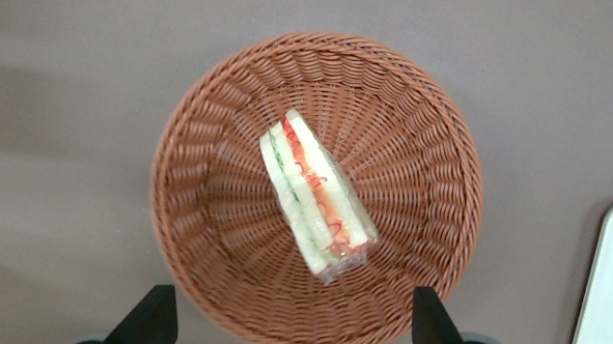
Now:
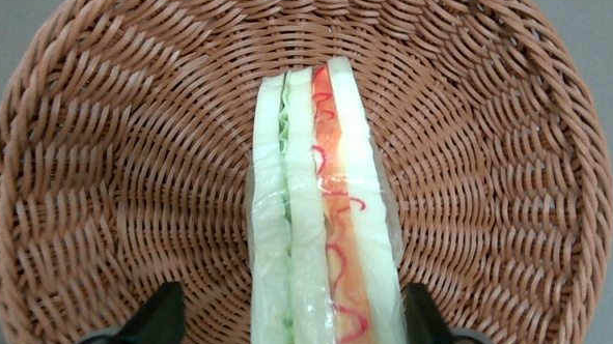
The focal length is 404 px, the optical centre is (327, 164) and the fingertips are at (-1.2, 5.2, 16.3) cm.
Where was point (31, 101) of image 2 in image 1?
[163, 176]
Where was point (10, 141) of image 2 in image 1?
[160, 196]
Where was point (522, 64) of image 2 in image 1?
[419, 97]
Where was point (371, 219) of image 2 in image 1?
[331, 183]
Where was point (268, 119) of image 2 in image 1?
[270, 159]
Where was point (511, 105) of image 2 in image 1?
[420, 117]
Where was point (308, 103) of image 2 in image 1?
[286, 141]
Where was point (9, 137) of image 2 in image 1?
[159, 194]
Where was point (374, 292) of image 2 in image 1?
[339, 211]
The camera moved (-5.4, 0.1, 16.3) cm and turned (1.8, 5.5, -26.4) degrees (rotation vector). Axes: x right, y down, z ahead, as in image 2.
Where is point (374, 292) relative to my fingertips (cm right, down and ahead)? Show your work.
In image 1: (339, 211)
Lens distortion: small
With the camera's turn undone = (339, 211) rotated by (-1.8, -5.5, 26.4) degrees = (276, 215)
Shift in x = 276 - 374 = -98 px
Pixels from centre = 276 - 327 = -51 px
Depth = (focal length · move right - pixels from centre · move ahead) / shift = (404 · (-5.4) - (-51) · 16.3) / (-98) = (-2181.6 - (-831.3)) / (-98) = -1350.3 / (-98) = 13.8 cm
Right of the camera = (x - centre x) · depth / focal length = (374 - 327) · 13.8 / 404 = 1.6 cm
Down from the camera = (y - centre y) · depth / focal length = (292 - 164) · 13.8 / 404 = 4.4 cm
Offset = (right, down, depth) - fingertips = (1.6, 4.4, 13.8) - (-1.2, 5.2, 16.3) = (2.8, -0.8, -2.5) cm
Between the fingers? maybe
